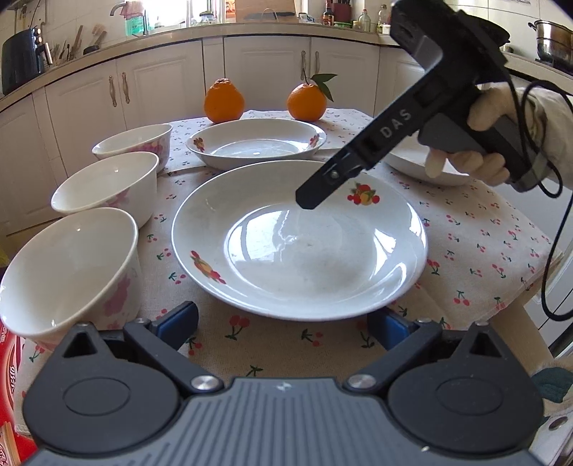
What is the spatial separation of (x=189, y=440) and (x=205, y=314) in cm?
12.1

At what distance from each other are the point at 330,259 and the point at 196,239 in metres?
0.095

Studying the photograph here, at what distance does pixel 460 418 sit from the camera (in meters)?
0.040

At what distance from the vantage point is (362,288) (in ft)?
0.525

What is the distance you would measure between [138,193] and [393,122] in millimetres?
190

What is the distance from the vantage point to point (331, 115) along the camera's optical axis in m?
0.567

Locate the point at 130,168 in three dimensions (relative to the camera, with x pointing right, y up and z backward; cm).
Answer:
(-16.1, 7.6, -24.0)

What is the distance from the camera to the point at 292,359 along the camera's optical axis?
0.135 meters

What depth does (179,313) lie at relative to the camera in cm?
11.5

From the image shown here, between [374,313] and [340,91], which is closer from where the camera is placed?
[374,313]

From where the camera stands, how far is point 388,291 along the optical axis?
0.132 meters

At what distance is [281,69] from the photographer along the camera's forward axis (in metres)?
1.006

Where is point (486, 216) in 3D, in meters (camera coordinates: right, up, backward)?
(0.245, 0.029, -0.253)

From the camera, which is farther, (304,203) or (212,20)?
(212,20)

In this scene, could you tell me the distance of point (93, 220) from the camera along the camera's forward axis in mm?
155

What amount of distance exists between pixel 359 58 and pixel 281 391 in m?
1.396

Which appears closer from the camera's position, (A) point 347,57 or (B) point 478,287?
(B) point 478,287
